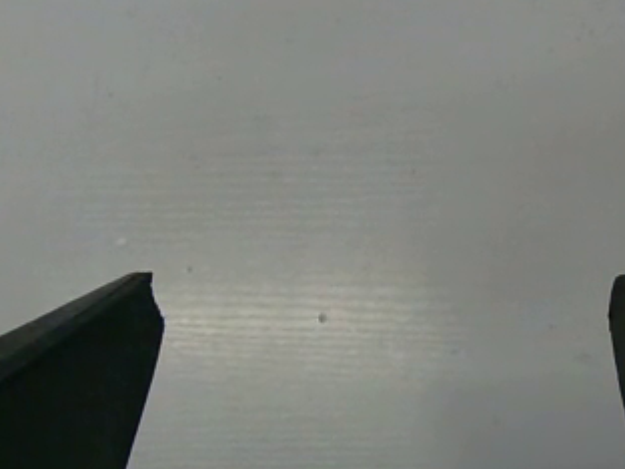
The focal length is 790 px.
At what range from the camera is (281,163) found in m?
0.324

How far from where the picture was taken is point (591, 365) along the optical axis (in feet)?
0.898

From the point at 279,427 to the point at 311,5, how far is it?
0.173 meters

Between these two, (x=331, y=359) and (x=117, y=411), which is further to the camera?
(x=331, y=359)

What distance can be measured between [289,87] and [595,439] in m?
0.182

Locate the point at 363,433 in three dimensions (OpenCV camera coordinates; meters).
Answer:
(0.019, 0.073, 0.294)

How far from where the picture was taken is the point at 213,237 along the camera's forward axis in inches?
12.85

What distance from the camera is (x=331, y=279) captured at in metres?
0.309

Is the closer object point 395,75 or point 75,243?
point 395,75

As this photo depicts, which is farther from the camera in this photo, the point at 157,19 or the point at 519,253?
the point at 157,19

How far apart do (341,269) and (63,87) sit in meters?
0.155

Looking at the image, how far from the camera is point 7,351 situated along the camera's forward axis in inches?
4.36

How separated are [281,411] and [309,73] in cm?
13.6

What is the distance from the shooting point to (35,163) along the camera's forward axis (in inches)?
14.11

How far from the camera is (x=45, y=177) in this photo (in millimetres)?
355

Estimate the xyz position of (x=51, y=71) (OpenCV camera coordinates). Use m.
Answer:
(-0.116, -0.074, 0.366)

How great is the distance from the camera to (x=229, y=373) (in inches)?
12.35

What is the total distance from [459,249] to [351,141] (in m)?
0.063

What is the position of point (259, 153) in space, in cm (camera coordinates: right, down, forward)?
(-2.1, -3.4, 32.8)

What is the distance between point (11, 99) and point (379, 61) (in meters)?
0.170

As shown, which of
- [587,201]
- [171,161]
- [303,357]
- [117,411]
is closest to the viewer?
[117,411]

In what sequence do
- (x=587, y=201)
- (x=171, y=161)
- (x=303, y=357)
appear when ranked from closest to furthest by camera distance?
(x=587, y=201) → (x=303, y=357) → (x=171, y=161)

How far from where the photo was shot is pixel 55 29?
14.54 inches
